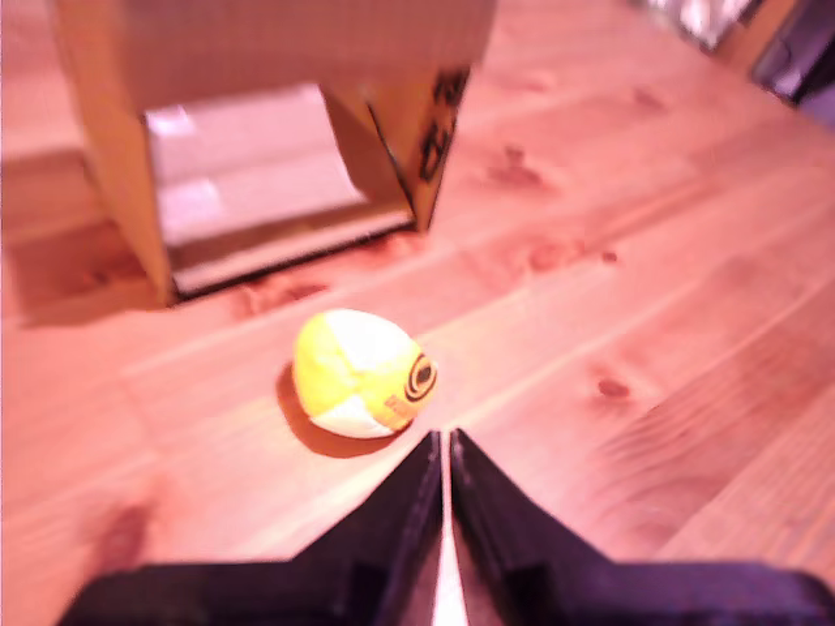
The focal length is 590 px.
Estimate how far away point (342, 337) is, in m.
0.224
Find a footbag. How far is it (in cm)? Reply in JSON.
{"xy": [360, 373], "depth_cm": 21.9}
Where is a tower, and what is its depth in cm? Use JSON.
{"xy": [260, 132], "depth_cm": 30.7}
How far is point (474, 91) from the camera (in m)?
0.458
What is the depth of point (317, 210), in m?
0.316
